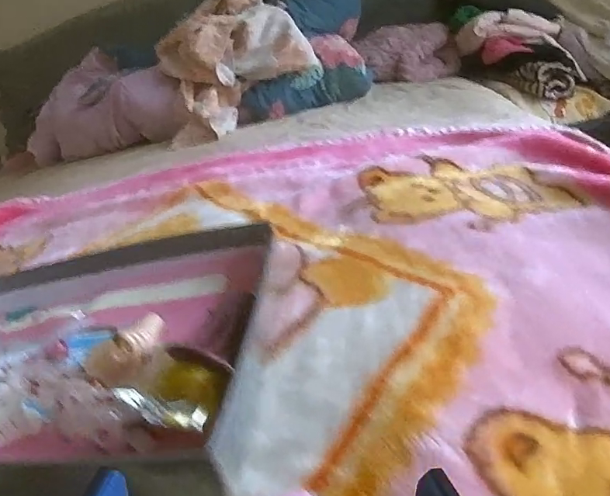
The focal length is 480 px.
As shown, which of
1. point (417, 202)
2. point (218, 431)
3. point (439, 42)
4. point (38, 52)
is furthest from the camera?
point (38, 52)

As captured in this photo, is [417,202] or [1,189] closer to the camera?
[417,202]

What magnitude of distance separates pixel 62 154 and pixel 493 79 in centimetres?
141.3

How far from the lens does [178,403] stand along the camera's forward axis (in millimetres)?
179

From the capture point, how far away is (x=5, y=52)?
1941 millimetres

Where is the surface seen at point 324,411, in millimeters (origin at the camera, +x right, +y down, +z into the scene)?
(9, 74, 208)

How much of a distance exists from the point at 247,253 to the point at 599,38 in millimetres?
1521

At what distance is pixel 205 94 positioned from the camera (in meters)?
1.116

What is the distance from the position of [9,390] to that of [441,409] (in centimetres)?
22.1

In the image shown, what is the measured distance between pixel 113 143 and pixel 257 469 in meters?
1.284

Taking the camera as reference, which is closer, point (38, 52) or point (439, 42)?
point (439, 42)

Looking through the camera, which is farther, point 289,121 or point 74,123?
point 74,123

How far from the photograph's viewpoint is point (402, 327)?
0.254 meters

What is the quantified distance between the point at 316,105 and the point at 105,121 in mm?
604

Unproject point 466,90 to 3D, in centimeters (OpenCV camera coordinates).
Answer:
(41.7, -42.7, 115.4)

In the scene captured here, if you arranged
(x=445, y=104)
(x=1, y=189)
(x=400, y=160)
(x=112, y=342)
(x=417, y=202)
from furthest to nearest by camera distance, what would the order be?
(x=1, y=189) → (x=445, y=104) → (x=400, y=160) → (x=417, y=202) → (x=112, y=342)

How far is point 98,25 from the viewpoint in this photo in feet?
6.160

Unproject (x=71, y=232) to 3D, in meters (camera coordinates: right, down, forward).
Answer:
(-0.290, -0.030, 0.550)

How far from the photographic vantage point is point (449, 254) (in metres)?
0.328

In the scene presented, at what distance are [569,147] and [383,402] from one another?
18.21 inches

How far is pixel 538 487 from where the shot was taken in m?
0.143

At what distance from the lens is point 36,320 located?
35.0 centimetres

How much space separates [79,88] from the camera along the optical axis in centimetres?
159.6
